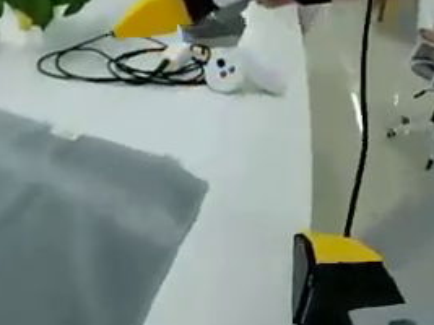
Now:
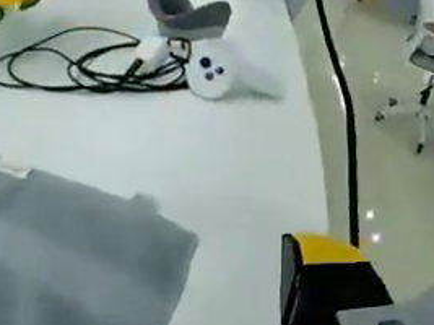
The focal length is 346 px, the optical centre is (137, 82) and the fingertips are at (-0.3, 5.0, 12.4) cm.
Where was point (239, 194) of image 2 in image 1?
[242, 160]
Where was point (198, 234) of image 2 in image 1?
[208, 182]
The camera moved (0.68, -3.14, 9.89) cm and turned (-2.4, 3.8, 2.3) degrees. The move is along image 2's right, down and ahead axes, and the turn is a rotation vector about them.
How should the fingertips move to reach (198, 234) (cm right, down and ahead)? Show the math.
In image 1: (208, 182)
Lens distortion: too large to triangulate
Depth ≈ 24.8 cm
Right of the camera ≈ 4.7 cm
Down from the camera ≈ 11.9 cm
From the fingertips = (right, down, depth) − fingertips = (4.7, 11.9, 24.8) − (-0.3, 5.0, 12.4) = (5.0, 6.9, 12.4) cm
Would closing now pinch that exact spot? no
